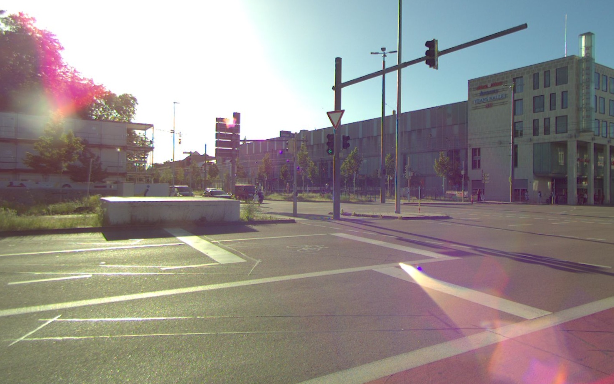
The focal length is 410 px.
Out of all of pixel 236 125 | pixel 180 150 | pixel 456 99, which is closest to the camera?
pixel 180 150

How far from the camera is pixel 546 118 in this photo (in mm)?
61589

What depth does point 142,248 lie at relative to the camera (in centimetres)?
851

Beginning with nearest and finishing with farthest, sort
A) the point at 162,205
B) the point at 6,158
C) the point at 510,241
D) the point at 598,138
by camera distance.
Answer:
the point at 510,241 → the point at 162,205 → the point at 6,158 → the point at 598,138

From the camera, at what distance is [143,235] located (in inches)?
401

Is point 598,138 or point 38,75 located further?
point 598,138

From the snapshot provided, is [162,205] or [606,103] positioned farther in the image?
[606,103]

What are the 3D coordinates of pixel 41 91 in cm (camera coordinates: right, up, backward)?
(-3488, 1268, -5440)

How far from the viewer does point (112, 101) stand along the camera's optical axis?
210 ft

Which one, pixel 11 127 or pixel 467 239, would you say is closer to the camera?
pixel 467 239

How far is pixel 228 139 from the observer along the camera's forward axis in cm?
3311

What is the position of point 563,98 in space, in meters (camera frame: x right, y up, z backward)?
(38.11, 13.32, -59.54)

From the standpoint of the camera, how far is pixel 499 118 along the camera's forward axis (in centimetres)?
6789

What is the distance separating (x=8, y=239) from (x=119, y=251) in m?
3.21

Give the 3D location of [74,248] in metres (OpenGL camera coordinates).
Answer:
(-4.68, -1.08, -8.39)

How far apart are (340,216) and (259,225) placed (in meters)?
4.63

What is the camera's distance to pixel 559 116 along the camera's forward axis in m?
60.3

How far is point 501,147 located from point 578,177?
54.7 feet

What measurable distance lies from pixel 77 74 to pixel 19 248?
166 feet

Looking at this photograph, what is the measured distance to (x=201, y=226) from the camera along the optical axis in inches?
475

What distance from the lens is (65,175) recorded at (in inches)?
1710

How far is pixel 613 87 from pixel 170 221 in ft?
257

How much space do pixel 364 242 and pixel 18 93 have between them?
55.9m
